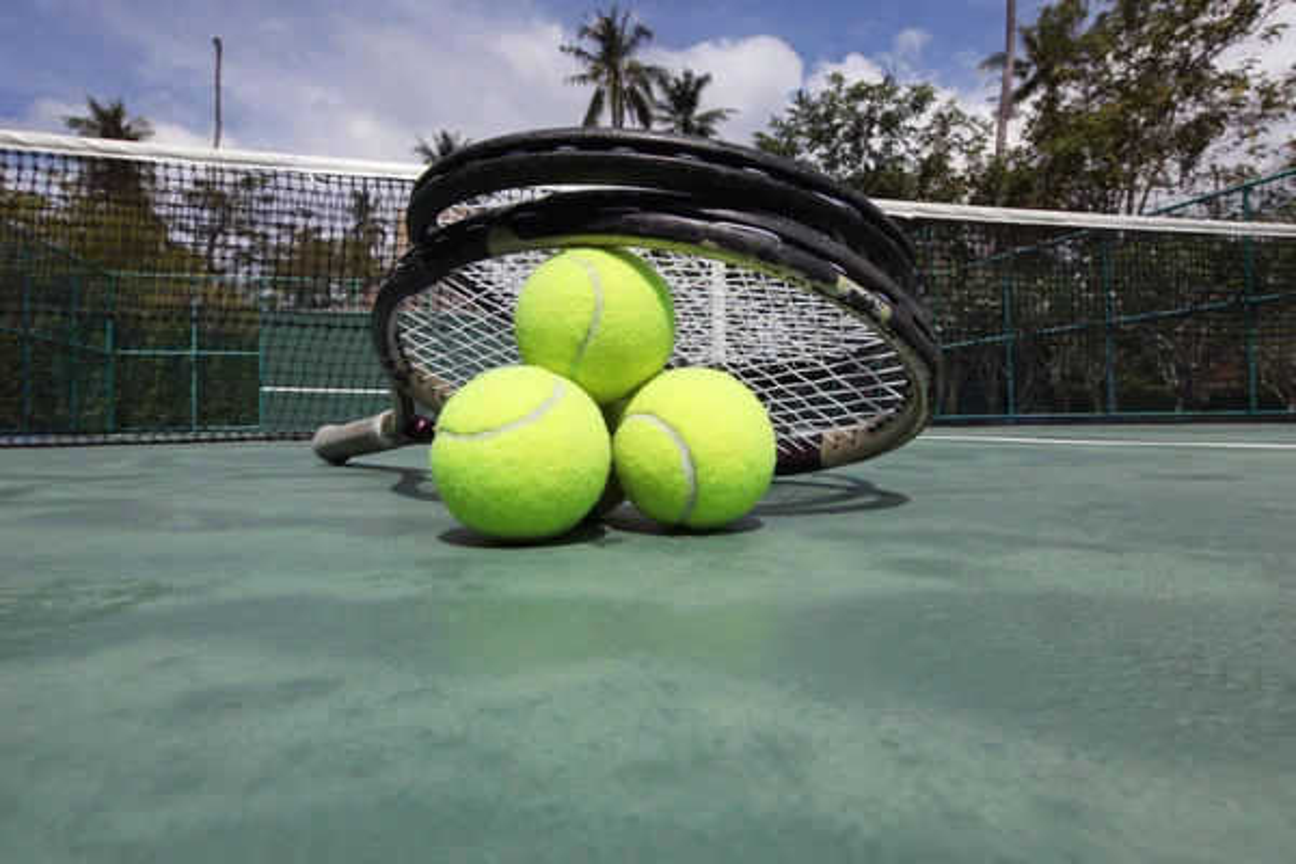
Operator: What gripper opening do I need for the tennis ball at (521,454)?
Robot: roughly 2.8 inches
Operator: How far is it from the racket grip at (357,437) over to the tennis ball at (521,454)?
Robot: ~14.5 inches
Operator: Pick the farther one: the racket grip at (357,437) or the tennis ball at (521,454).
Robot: That's the racket grip.
